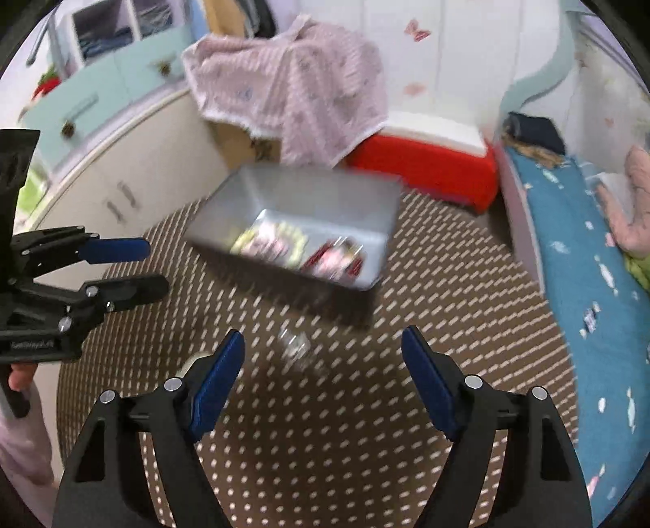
> How far into the scene is pixel 355,313, counting from the camera? Give it in centimeters.
Around 15.7 centimeters
> How far into the scene is pixel 334,214, counting from the camera? Give it in centimeters.
Around 22.7 centimeters
> How far into the scene is pixel 239,450, counting from the camera? Give it in centimeters.
Around 13.9 centimeters
> How far into the scene is pixel 530,327, counting from the camera? Give it in centimeters.
Around 16.2 centimeters
> How far into the scene is pixel 267,371, counting from the camera? Give it in centimeters.
Around 17.4 centimeters
